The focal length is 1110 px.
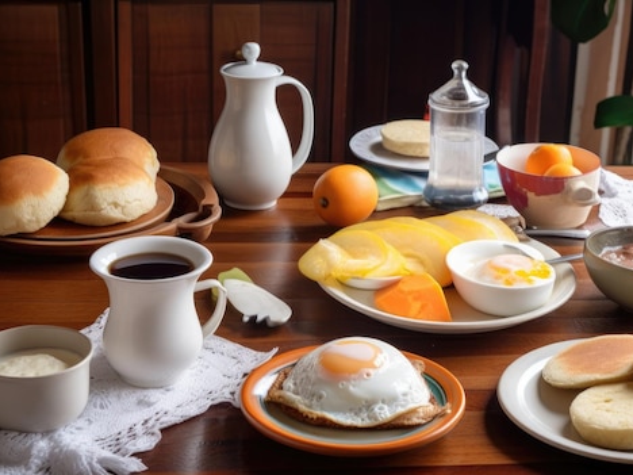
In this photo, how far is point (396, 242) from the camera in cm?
147

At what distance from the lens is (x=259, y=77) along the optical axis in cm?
166

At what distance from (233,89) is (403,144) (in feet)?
1.19

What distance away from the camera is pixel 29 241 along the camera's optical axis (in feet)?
4.91

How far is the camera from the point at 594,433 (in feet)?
3.44

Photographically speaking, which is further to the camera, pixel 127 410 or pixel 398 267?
pixel 398 267

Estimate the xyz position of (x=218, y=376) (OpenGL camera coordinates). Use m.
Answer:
(-0.11, -0.15, -1.21)

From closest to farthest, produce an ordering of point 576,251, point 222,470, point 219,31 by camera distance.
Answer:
point 222,470, point 576,251, point 219,31

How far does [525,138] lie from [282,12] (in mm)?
686

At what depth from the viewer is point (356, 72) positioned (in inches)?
126

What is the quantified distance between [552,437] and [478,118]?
82 centimetres

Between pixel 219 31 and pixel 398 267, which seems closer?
pixel 398 267

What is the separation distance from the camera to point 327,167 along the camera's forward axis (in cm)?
197

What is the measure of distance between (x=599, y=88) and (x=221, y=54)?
126 cm

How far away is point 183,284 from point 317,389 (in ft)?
0.58

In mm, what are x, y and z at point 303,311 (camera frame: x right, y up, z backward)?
(-16, -93, -1386)

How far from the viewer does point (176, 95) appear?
268cm

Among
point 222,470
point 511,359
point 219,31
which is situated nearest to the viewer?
point 222,470

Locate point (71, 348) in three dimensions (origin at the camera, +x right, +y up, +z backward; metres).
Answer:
(-0.25, -0.11, -1.12)

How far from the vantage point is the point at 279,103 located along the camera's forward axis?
271 cm

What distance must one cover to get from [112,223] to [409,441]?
0.67 metres

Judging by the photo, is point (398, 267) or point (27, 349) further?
point (398, 267)

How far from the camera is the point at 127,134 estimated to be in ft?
5.63
